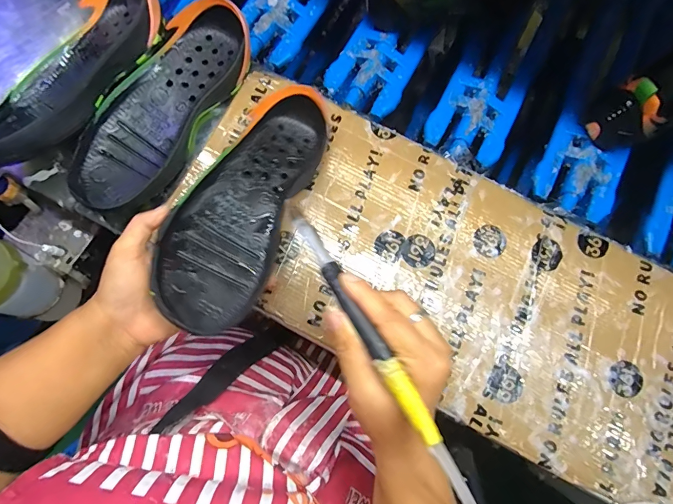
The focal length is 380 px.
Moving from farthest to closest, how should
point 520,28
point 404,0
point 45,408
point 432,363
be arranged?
point 520,28 → point 404,0 → point 45,408 → point 432,363

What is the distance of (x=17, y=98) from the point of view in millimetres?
388

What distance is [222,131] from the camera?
1.341 feet

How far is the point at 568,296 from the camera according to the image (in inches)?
15.28

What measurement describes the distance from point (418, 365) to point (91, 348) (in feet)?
0.796

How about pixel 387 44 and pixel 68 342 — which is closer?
pixel 68 342

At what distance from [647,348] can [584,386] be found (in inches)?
3.05

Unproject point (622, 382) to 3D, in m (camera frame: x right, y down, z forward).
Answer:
(0.276, 0.126, 0.371)

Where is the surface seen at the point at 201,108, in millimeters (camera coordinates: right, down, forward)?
(-141, -151, 401)

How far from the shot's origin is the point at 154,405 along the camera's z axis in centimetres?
36.4

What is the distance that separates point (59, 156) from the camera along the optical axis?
402 millimetres

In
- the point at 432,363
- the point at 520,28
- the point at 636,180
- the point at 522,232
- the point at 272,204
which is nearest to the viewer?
the point at 432,363

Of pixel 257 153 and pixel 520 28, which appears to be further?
pixel 520 28

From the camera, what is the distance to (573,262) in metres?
0.394

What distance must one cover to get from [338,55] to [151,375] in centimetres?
43.3

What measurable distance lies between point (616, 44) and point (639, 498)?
1.730 ft

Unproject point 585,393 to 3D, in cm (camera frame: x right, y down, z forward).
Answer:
(23.7, 13.4, 36.6)

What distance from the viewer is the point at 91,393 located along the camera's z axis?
29.8cm

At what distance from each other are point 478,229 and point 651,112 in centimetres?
20.5

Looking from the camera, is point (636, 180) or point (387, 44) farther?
point (636, 180)

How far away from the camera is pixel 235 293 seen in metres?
0.319

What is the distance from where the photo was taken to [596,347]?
38.0 centimetres

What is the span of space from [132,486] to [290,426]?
158 millimetres
